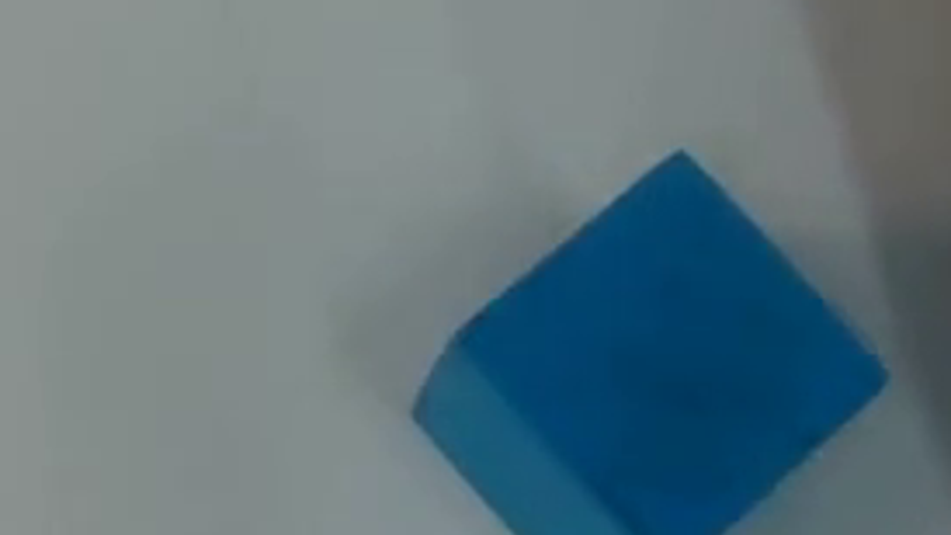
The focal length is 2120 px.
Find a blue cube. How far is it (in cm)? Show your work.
Location: (654, 376)
Edges: (498, 514), (786, 258)
Span in the image = sqrt((786 - 498)^2 + (514 - 258)^2) = 385 px
Real span: about 6.3 cm
Distance = focal length * real span / span in the image = 2120 * 6.3 / 385 = 34.7 cm
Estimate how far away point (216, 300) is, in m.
0.361
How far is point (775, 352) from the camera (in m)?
0.320
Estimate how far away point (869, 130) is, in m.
0.385
